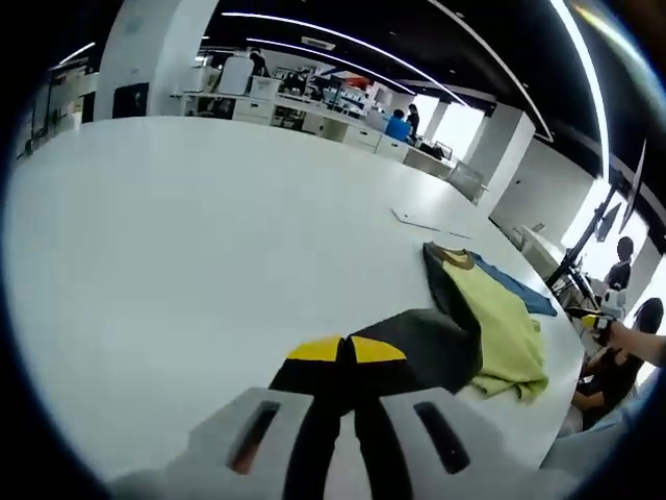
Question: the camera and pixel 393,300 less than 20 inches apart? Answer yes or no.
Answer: Yes

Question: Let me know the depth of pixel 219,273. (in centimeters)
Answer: 20.2 centimeters

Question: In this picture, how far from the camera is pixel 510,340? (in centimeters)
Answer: 24.6 centimeters

